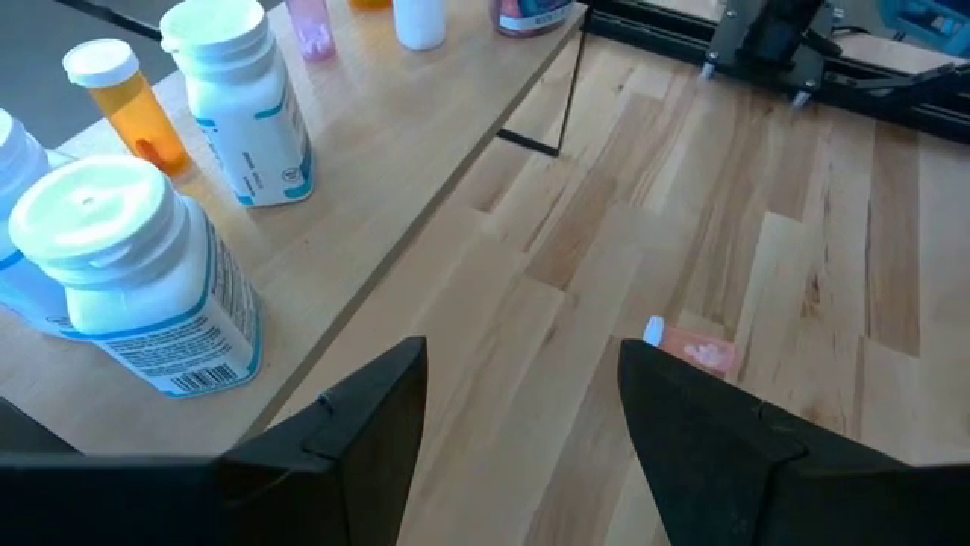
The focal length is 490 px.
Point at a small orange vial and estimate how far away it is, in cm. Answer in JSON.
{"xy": [99, 61], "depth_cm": 20.8}
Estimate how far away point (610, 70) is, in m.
0.576
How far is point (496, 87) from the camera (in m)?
0.305
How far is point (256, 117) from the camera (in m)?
0.199
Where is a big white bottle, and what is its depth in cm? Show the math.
Position in the image: (217, 35)
Edge pixels: (195, 119), (290, 81)
Span in the image = √((290 − 195)² + (119 − 81)²) = 102 px
Physical span ≈ 4.1 cm
Depth = focal length × physical span / span in the image = 490 × 4.1 / 102 = 19.7 cm
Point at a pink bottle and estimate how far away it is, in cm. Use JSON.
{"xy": [314, 31], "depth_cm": 30.2}
